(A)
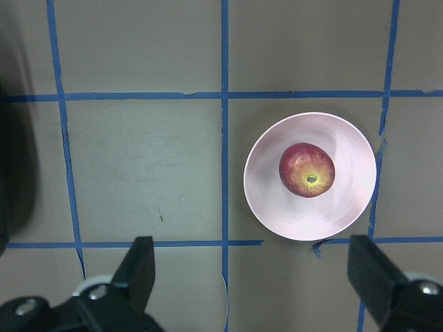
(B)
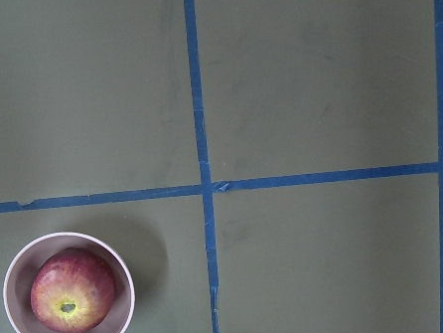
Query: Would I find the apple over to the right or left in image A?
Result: Right.
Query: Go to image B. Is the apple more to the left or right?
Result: Left.
